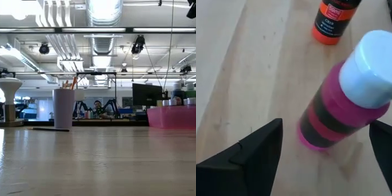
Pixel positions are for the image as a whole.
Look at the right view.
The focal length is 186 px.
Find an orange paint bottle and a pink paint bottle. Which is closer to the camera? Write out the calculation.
Orange paint bottle: at (336, 15), depth ≈ 16.7 cm
Pink paint bottle: at (355, 98), depth ≈ 7.6 cm
Comparison: 7.6 < 16.7
Closer: pink paint bottle
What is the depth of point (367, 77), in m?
0.067
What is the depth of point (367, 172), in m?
0.152
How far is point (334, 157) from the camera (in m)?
0.150
